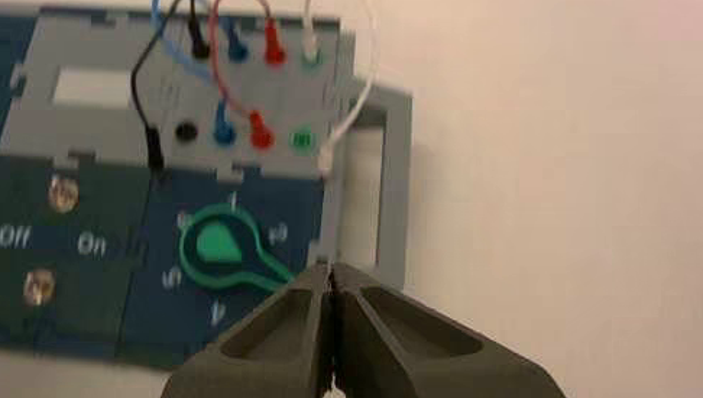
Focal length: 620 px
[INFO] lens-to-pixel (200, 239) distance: 31.2 cm.
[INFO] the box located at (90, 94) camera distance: 36.3 cm.
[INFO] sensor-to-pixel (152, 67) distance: 37.1 cm.
